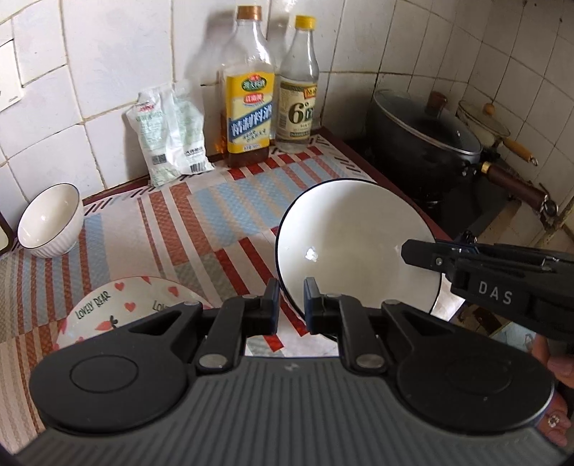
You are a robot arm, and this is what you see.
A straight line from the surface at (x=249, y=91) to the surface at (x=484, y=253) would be 35 cm long.
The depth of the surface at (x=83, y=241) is 30 cm.
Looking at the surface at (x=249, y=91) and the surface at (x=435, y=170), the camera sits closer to the surface at (x=249, y=91).
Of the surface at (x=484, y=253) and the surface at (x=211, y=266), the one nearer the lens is the surface at (x=484, y=253).
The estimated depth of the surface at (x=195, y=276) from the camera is 30 cm.
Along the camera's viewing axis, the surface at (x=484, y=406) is 4 cm out.
